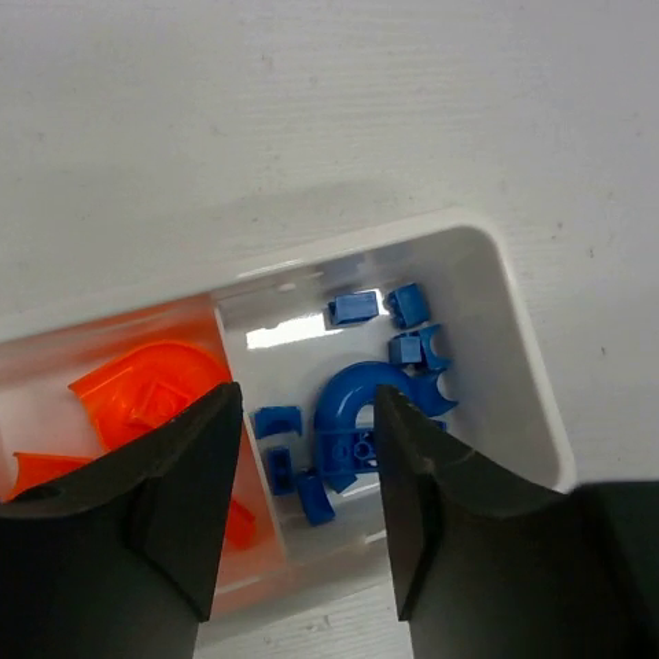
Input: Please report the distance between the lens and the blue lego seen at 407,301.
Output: Looking through the camera, the blue lego seen at 407,301 is about 21 centimetres away.
